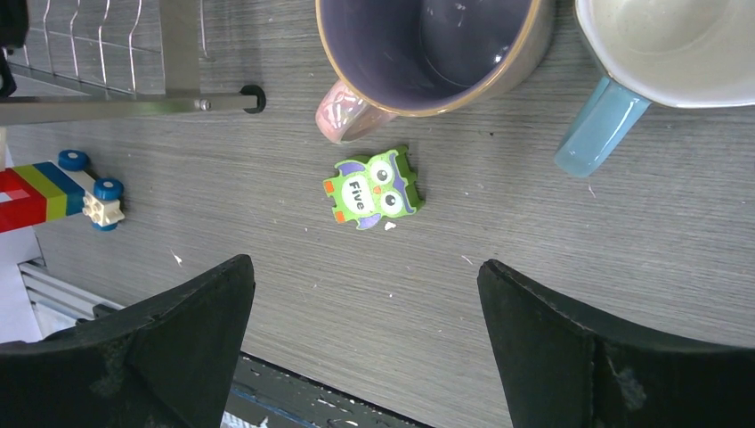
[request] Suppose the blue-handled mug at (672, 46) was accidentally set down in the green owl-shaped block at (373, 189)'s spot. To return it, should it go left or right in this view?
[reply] Right
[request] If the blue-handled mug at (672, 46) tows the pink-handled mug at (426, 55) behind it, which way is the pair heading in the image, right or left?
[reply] Right
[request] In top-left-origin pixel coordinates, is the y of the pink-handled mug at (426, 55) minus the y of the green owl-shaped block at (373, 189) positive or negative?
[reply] Negative
